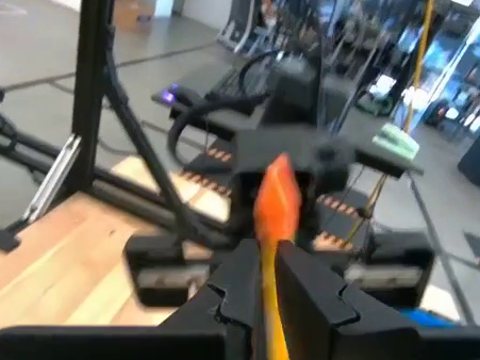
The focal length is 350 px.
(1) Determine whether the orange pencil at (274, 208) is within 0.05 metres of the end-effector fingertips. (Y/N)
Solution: Y
